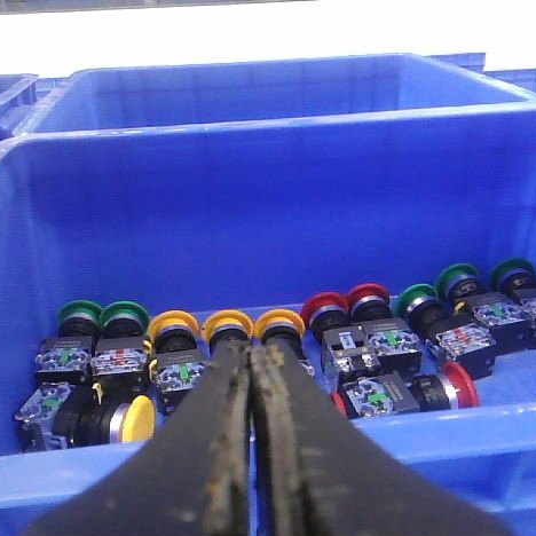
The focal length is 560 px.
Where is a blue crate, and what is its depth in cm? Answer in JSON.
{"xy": [192, 94], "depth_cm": 72.1}
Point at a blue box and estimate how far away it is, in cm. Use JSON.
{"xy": [253, 217], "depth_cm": 44.1}
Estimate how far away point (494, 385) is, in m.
0.389
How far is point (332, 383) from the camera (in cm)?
37.9
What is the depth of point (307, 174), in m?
0.430
